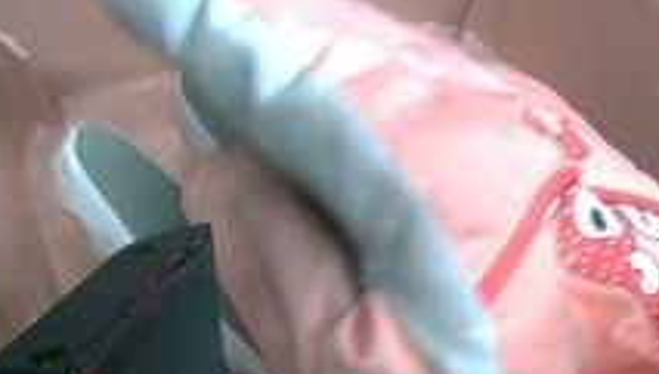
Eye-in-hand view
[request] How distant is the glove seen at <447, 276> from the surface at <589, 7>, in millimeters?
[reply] roughly 159 mm
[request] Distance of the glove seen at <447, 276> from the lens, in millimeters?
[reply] The depth is 95 mm.
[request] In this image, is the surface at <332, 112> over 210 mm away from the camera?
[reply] Nope.
